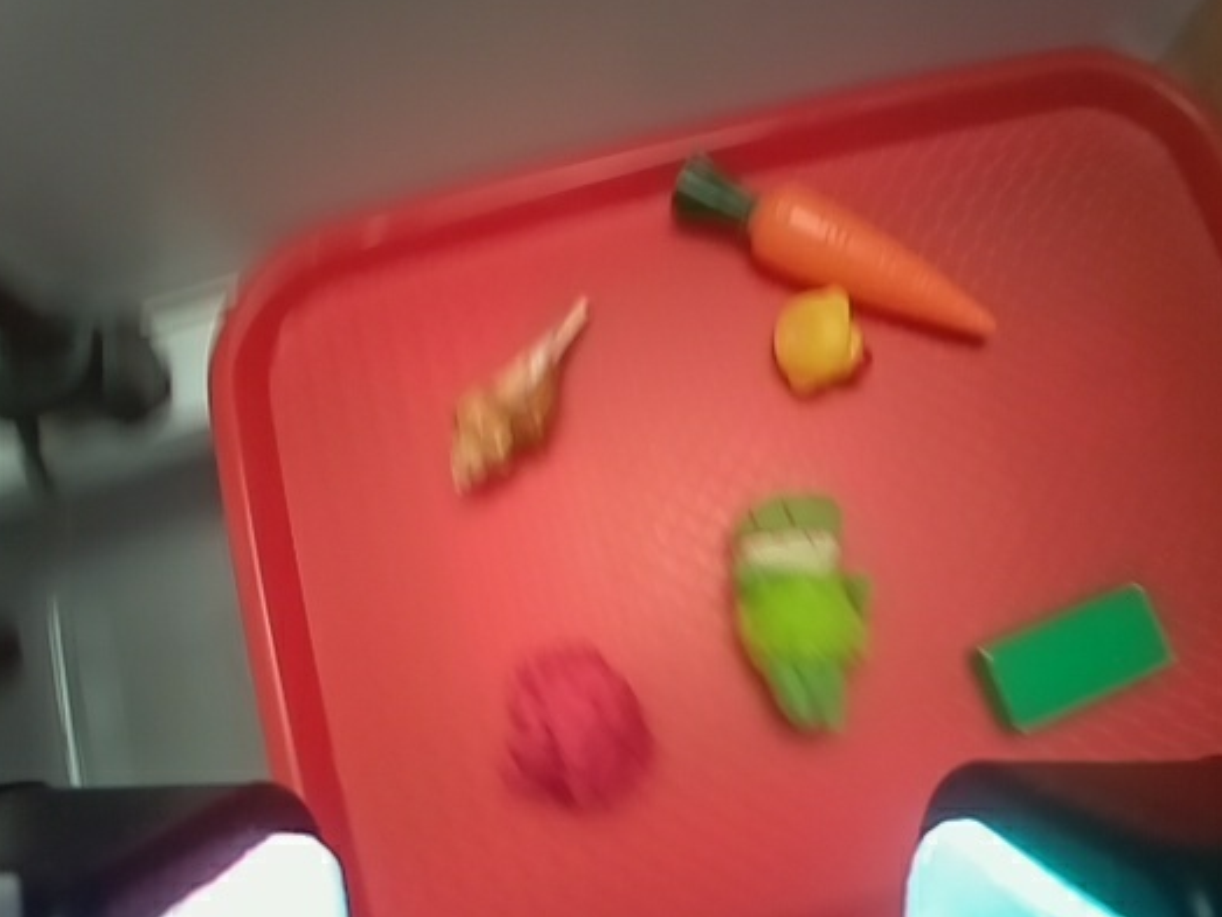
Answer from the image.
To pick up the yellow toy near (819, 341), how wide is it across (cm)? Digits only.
3.0
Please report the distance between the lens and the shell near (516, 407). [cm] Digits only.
28.3
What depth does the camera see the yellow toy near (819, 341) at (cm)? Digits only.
27.4
